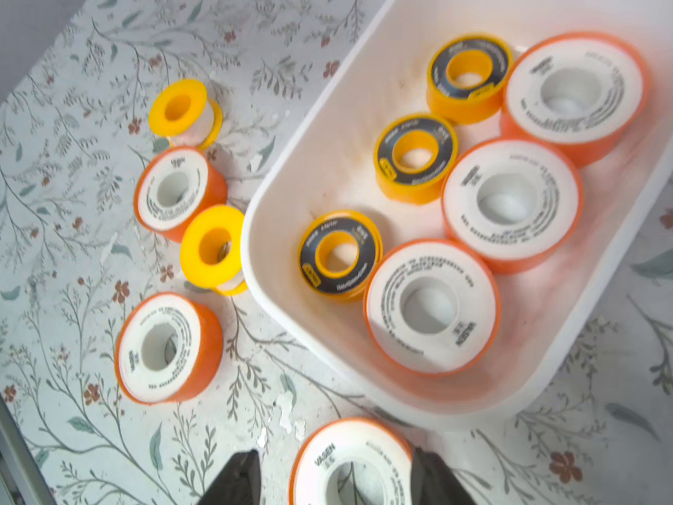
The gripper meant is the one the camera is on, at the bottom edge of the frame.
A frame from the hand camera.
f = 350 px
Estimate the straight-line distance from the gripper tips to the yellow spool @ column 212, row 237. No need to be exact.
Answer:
about 0.20 meters
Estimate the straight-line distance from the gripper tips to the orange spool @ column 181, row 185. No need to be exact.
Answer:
about 0.26 meters
